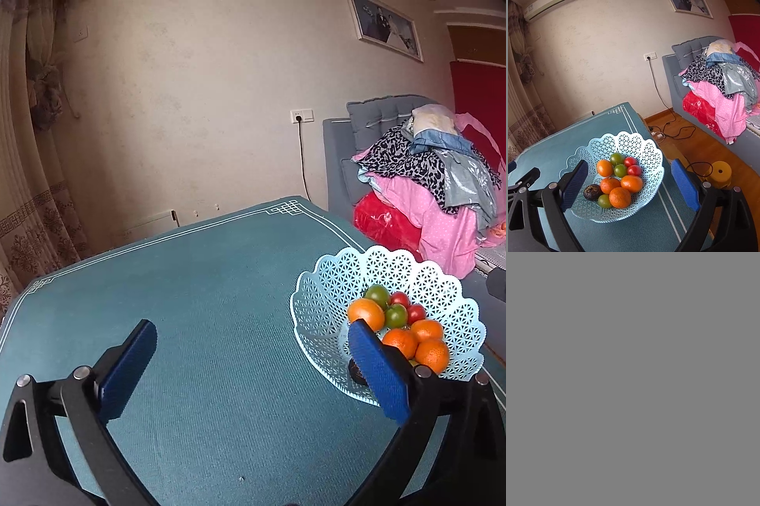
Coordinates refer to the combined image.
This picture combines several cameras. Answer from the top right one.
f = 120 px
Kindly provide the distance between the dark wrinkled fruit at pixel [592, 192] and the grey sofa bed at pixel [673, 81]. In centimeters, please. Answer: 157.8 cm
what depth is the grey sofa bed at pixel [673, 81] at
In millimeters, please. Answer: 1456 mm
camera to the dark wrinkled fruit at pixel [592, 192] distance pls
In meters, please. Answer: 0.190 m
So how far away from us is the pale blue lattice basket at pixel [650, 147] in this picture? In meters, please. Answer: 0.242 m
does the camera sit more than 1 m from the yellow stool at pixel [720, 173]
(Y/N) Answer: N
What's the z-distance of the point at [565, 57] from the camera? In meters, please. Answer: 1.095 m
